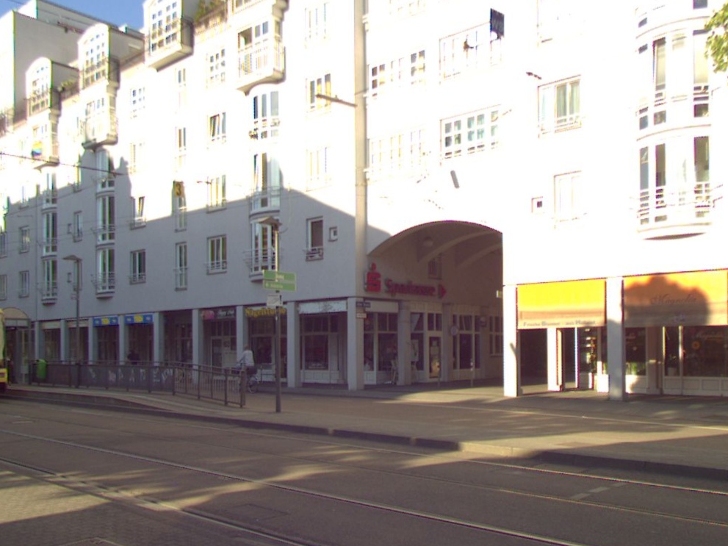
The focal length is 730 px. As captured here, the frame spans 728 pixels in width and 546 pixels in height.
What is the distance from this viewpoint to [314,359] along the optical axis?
39.3m

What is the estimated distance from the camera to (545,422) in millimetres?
15509

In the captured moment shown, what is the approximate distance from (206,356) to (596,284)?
23.1 meters

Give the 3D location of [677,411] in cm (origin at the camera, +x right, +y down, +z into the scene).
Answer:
(785, 336, 1805)

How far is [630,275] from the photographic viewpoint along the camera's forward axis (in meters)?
20.6

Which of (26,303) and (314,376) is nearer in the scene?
(314,376)

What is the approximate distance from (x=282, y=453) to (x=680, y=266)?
13.1 metres

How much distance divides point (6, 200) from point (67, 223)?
347 inches

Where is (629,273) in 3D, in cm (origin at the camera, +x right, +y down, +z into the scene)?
(738, 3, 2035)

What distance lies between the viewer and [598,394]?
2333 cm

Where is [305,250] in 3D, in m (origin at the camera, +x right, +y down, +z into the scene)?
(-2.30, -0.83, 29.33)

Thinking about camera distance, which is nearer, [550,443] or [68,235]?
[550,443]

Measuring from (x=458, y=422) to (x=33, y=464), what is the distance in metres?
8.47

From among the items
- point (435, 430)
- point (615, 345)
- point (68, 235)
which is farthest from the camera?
point (68, 235)

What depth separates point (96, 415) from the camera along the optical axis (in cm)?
1871

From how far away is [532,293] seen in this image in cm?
2238

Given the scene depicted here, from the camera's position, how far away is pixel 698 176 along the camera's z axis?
20557mm

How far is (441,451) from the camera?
11.1m

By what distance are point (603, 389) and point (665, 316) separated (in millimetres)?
4859

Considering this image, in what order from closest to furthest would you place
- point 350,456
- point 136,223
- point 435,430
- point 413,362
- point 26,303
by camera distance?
point 350,456 → point 435,430 → point 413,362 → point 136,223 → point 26,303

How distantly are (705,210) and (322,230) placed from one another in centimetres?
1416

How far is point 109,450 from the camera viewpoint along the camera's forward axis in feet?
38.2

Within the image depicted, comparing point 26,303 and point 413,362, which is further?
point 26,303
